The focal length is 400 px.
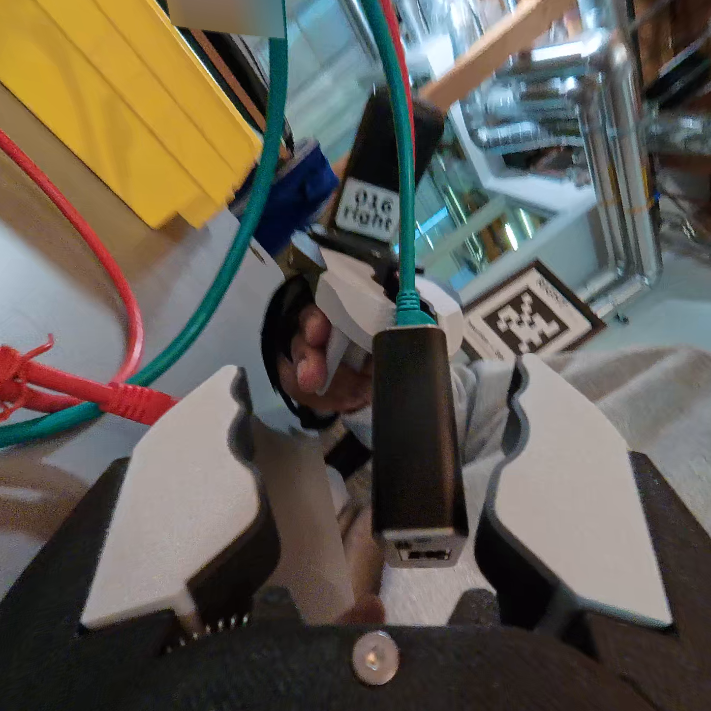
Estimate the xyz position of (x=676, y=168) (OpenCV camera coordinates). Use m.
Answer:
(2.205, -1.253, 2.665)

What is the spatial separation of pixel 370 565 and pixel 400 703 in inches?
9.84

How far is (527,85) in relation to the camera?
2.923 m

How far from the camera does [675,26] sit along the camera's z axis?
8.799ft

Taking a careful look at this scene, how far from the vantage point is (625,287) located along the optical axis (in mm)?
2900

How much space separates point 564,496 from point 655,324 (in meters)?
3.378

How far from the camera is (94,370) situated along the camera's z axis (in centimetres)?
16.9

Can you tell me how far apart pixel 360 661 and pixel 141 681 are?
0.087ft

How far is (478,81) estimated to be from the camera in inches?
106.26

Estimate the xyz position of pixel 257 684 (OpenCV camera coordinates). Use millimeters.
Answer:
(-12, 40, 45)

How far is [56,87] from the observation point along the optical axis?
0.277 m

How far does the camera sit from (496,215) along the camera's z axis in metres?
4.123

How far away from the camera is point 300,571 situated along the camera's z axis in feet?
0.617

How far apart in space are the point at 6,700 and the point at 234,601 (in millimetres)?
29

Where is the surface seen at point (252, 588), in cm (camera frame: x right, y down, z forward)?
(-1.8, 4.3, 7.0)

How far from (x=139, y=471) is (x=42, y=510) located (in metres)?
0.055

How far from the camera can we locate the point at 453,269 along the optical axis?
15.897 ft
